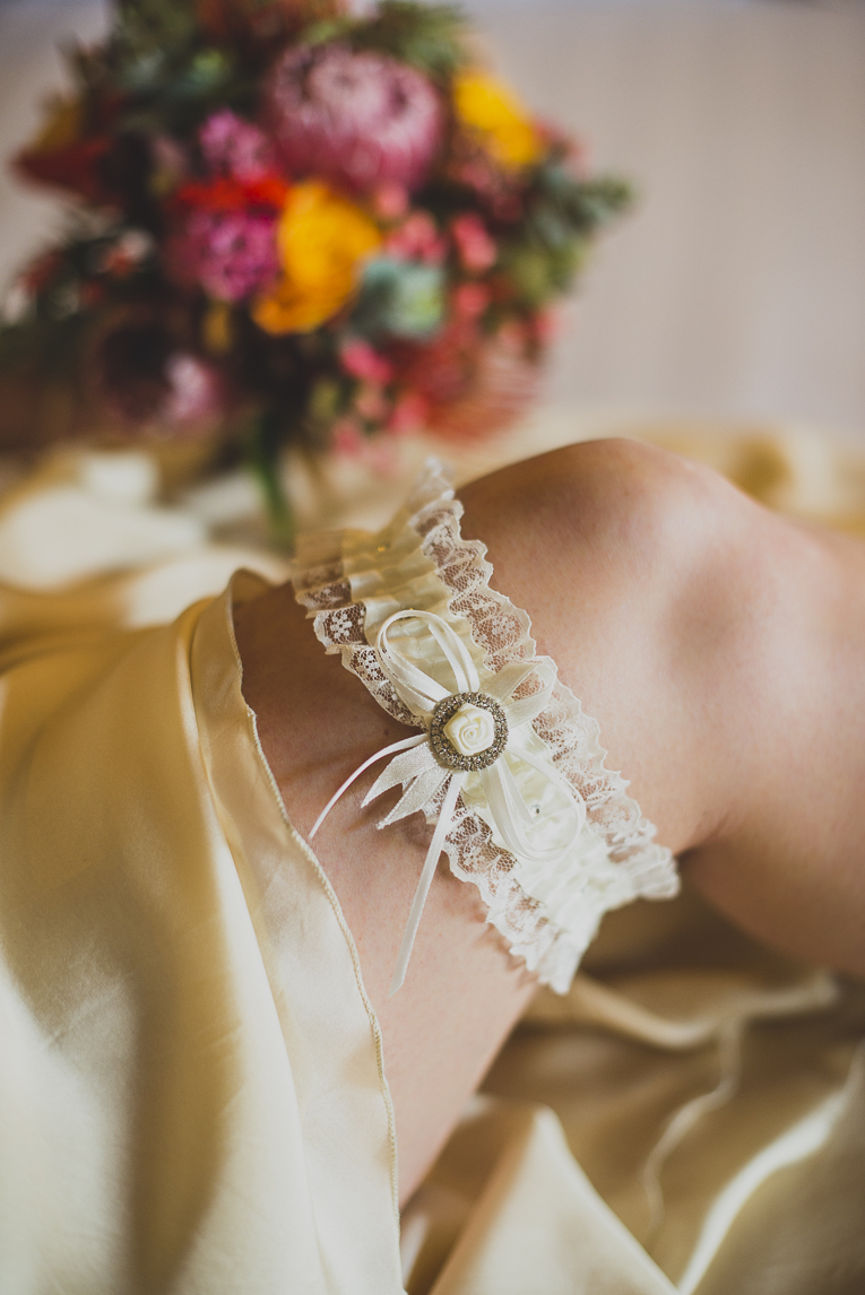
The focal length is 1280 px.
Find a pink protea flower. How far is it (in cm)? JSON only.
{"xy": [354, 116], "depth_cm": 56.2}
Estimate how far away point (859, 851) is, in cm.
42.4
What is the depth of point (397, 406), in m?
0.64
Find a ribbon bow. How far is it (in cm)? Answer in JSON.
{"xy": [465, 756], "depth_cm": 36.9}
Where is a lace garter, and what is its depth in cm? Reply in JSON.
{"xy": [481, 733], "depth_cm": 36.6}
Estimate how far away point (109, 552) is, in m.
0.64
